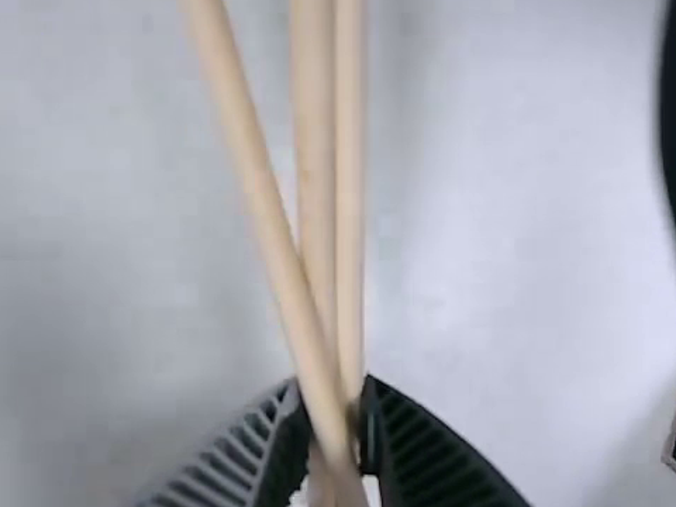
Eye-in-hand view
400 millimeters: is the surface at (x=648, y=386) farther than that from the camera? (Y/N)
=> N
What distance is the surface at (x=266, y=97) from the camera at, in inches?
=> 5.2 inches from the camera.
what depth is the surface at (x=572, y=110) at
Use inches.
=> Its depth is about 6.0 inches.
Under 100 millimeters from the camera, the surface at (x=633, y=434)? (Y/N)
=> N
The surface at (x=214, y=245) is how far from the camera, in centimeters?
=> The depth is 14.3 centimeters.
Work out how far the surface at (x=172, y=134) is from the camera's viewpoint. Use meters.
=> That's 0.128 meters.
